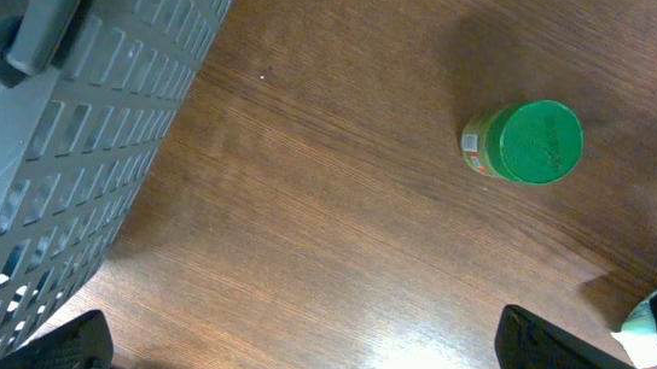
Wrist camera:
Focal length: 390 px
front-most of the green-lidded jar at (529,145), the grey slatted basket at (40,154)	the grey slatted basket
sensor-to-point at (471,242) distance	40.6 centimeters
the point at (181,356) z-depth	40.9 centimeters
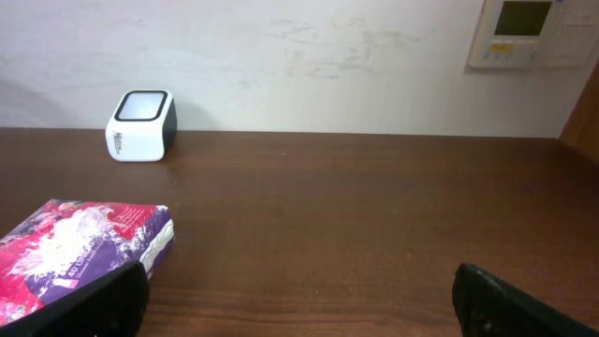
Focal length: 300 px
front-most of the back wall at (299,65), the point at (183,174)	the point at (183,174)
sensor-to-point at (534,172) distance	51.1 centimeters
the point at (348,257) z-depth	33.3 centimeters
